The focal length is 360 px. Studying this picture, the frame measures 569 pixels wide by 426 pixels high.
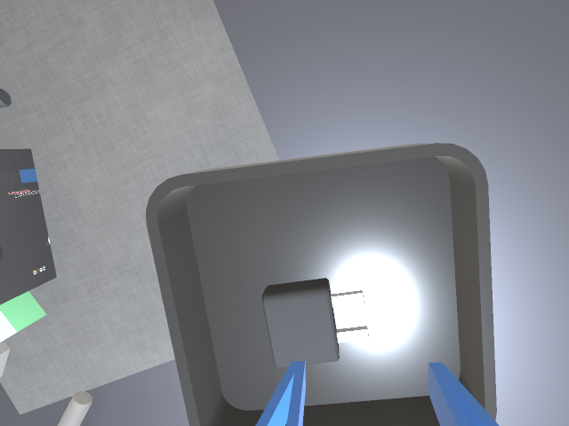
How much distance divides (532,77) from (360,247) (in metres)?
0.13

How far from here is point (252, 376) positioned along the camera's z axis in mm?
229

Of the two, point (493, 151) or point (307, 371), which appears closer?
point (493, 151)

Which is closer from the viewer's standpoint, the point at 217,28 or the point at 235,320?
the point at 217,28

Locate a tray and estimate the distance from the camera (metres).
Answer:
(349, 242), 0.206 metres

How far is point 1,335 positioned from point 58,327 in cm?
2.8

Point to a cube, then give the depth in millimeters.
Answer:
(5, 319), 219 millimeters

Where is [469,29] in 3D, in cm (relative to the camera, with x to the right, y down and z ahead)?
(9.7, -9.5, 18.0)

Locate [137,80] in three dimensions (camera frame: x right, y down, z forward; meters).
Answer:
(-0.080, -0.073, 0.207)

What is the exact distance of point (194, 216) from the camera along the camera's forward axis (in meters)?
0.21

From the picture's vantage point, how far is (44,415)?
0.26 metres

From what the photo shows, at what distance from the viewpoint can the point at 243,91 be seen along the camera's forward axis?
0.20 metres

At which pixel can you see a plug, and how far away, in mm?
(308, 321), 197 mm

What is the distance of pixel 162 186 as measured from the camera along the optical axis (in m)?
0.17

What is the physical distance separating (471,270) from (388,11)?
0.458ft

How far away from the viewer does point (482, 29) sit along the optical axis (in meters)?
0.18

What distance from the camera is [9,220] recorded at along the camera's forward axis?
8.06 inches

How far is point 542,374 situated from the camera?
20.9 centimetres

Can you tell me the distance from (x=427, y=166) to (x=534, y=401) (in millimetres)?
165
